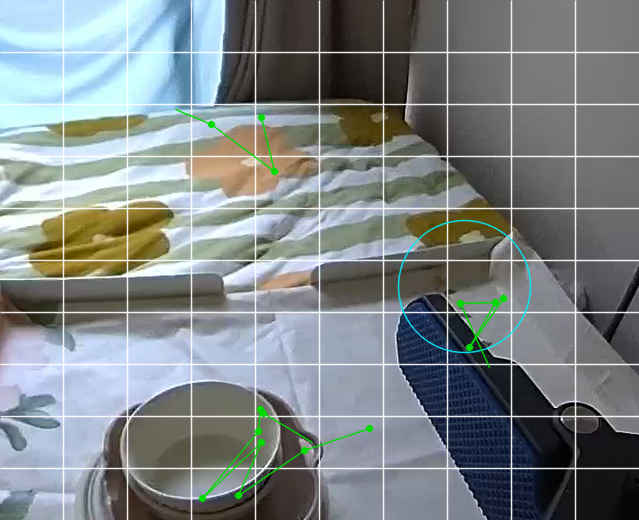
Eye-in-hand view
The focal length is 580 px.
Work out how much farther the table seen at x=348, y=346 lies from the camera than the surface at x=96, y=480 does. 9.1 in
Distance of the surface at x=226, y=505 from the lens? 14.6 in
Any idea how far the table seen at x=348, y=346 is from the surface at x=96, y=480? 12.3 in
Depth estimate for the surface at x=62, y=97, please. 62.7 in
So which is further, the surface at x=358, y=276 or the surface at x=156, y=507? the surface at x=358, y=276
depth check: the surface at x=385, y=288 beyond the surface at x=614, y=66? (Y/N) N
